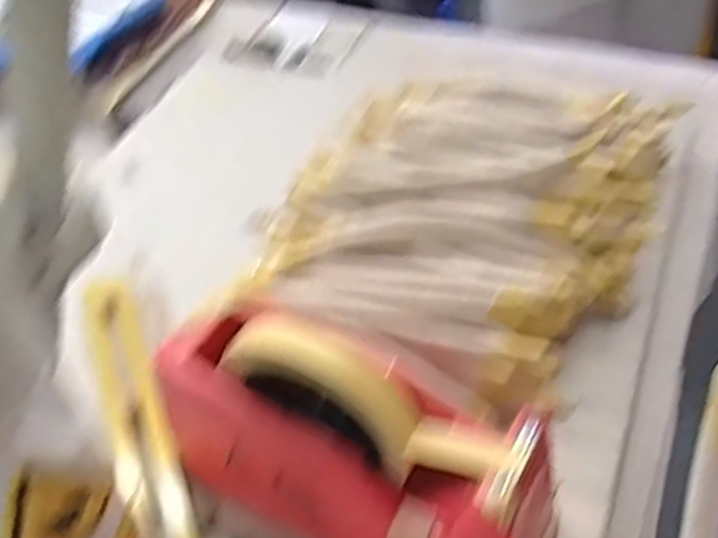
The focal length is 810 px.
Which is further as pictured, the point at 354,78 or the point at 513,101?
the point at 354,78

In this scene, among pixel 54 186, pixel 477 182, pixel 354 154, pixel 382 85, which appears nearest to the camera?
pixel 54 186

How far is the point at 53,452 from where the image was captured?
20.0 cm

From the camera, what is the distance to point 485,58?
2.782 feet

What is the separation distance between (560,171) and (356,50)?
376 mm

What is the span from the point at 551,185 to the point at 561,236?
0.034 meters

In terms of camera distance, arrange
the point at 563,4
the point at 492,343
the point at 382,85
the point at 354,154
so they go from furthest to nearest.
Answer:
the point at 563,4
the point at 382,85
the point at 354,154
the point at 492,343

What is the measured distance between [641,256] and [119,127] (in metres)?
0.507

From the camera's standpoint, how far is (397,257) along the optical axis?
1.619ft

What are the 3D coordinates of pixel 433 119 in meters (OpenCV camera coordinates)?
(0.053, -0.101, 0.572)

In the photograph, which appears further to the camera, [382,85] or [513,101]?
[382,85]

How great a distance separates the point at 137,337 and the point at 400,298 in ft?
0.613

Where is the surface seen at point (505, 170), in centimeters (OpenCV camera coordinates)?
(9.1, -5.9, 50.6)

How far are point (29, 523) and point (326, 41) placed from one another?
2.423ft

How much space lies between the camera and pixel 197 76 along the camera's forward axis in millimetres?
771

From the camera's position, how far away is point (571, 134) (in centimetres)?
51.3

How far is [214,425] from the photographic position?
38.9 cm

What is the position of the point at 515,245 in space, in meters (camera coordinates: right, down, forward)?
(0.092, -0.013, 0.477)

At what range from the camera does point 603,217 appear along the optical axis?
50.9 cm

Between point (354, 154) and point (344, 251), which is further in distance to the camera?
point (354, 154)

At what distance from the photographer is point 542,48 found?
838 millimetres

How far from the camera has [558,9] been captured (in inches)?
40.91
